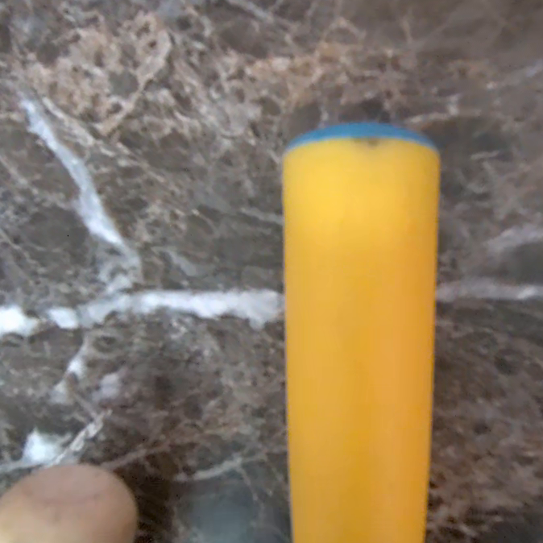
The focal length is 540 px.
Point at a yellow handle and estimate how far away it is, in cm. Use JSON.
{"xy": [362, 184], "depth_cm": 7.4}
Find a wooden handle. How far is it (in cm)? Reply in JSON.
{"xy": [66, 519], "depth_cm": 8.3}
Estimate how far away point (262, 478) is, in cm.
10.6
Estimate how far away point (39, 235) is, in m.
0.109
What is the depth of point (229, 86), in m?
0.104
